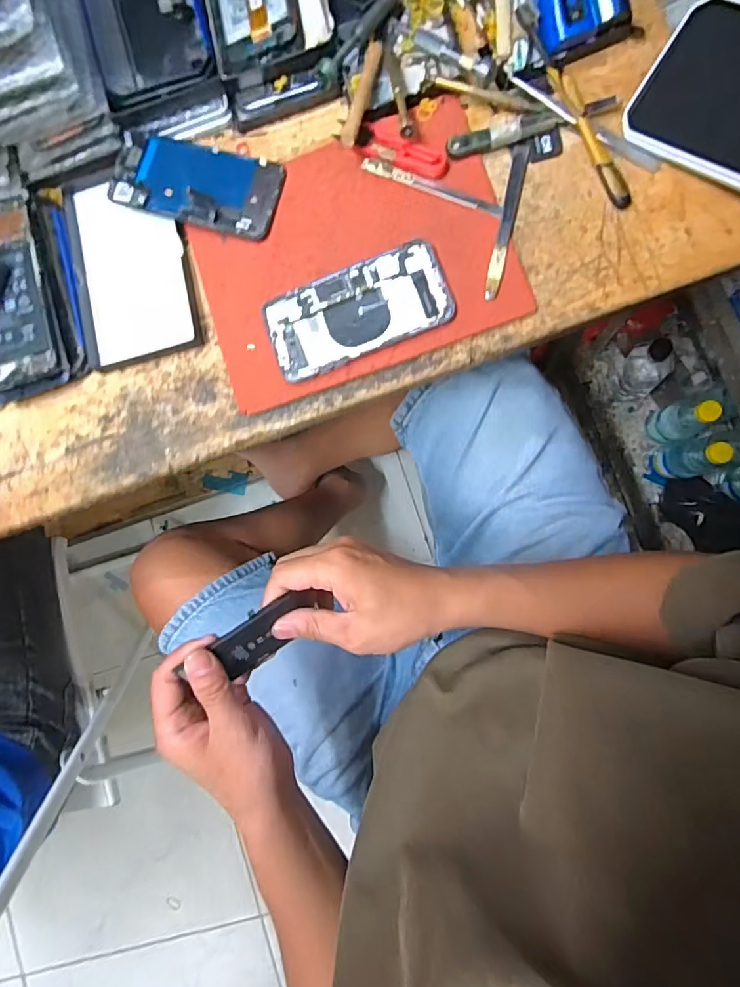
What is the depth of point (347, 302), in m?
0.425
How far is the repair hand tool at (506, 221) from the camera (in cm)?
41.5
